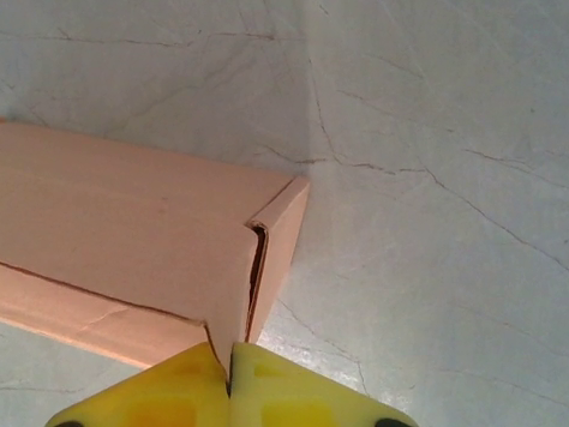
**How far is the fingertip position from the paper box at (71, 229)?**
45 mm

